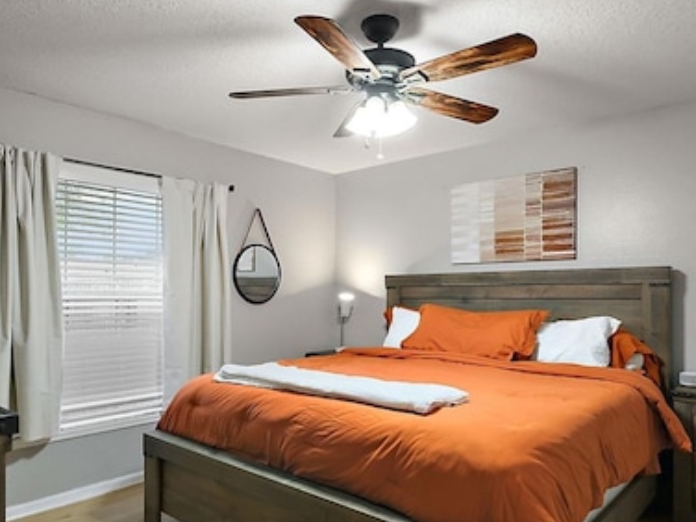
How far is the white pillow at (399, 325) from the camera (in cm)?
408.4
